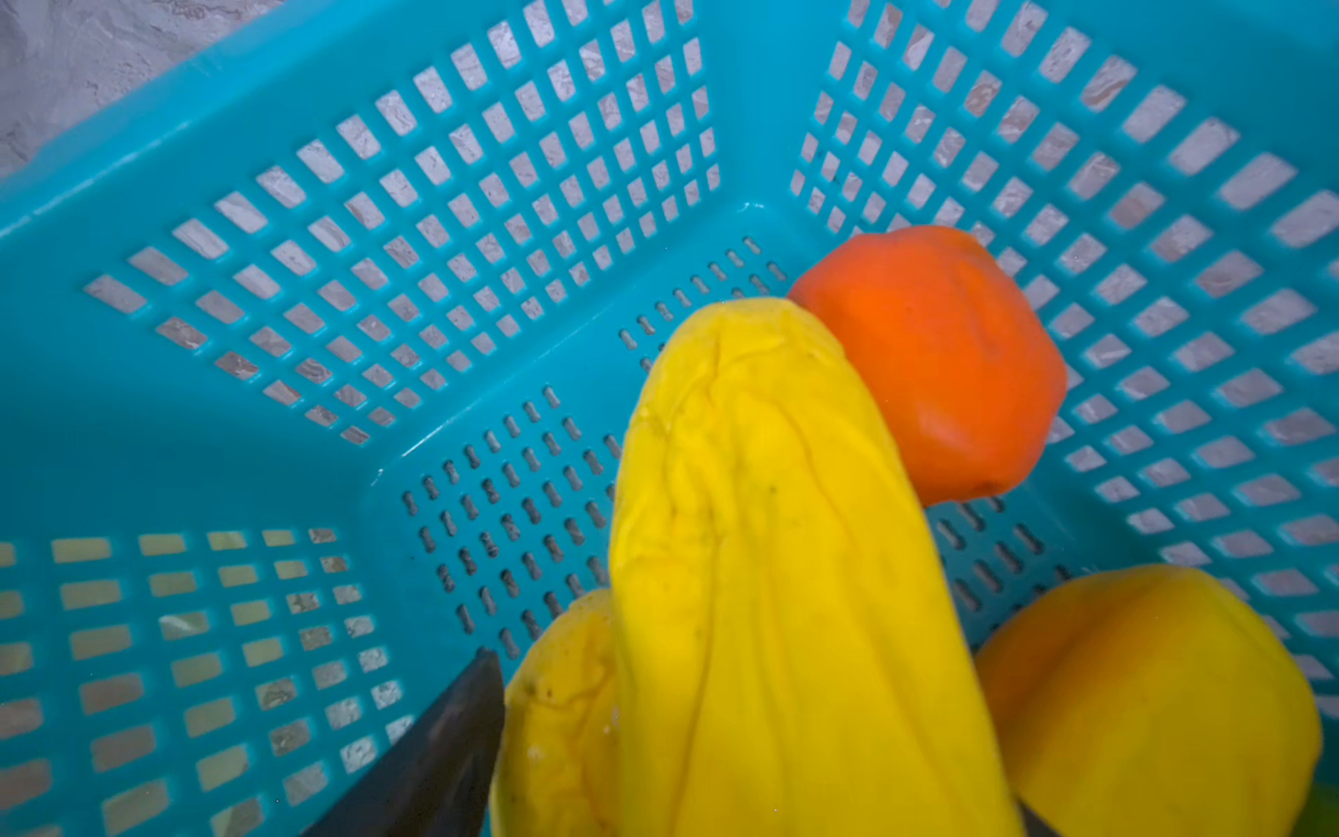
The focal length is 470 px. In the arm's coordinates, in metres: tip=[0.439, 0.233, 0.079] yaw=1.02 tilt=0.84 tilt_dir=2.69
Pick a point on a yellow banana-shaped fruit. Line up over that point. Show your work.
Yellow banana-shaped fruit: at (555, 777)
Spot straight below the gripper: (667, 676)
Error right in the image ≈ -0.019 m
Error up in the image ≈ -0.014 m
Image right, in the arm's axes = (cos(yaw), sin(yaw)) = (cos(1.02), sin(1.02)) = (0.523, 0.852)
Image up, in the arm's axes = (-sin(yaw), cos(yaw)) = (-0.852, 0.523)
Move = error right * image right + error up * image up = -0.019 * (0.523, 0.852) + (-0.014) * (-0.852, 0.523) = (0.002, -0.024) m
Target = tip + move = (0.439, 0.233) + (0.002, -0.024) = (0.441, 0.209) m
Length of the move = sqrt(0.002^2 + (-0.024)^2) = 0.024 m
Lined up before the move (within 0.02 m)? 0.024 >= 0.02, so no
